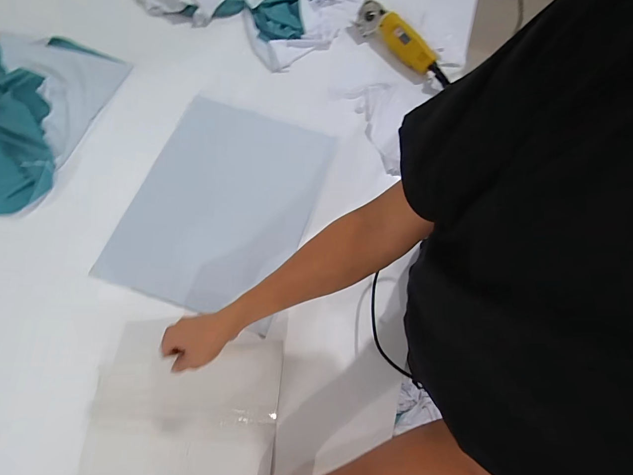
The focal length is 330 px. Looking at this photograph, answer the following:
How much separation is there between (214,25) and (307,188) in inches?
20.62

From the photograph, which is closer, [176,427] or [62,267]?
[176,427]

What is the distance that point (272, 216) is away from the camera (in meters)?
0.694

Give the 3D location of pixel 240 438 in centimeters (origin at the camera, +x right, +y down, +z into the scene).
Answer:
(-12.3, 32.4, 54.4)

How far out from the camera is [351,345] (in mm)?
595

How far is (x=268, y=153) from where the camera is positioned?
0.737 metres

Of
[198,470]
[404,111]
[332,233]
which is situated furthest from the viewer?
[404,111]

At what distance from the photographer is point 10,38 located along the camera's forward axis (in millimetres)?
797

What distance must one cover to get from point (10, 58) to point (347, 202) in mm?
850

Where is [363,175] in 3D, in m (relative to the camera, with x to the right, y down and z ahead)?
(0.104, -0.136, 0.733)

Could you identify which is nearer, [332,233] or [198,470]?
[332,233]

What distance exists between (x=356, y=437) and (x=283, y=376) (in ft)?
0.508

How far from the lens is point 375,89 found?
81.2cm

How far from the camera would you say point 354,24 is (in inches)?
34.58

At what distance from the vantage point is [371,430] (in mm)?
557

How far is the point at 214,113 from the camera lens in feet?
2.393

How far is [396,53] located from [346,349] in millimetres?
741

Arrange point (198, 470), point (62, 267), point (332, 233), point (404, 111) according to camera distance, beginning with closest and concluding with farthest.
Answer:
point (332, 233)
point (198, 470)
point (62, 267)
point (404, 111)

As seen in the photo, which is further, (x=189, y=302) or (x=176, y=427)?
(x=189, y=302)

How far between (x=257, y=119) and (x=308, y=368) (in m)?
0.533

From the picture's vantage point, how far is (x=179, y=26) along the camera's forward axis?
2.818 ft

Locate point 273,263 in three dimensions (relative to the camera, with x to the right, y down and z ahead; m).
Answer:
(-0.085, 0.051, 0.662)

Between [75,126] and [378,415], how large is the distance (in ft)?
2.736
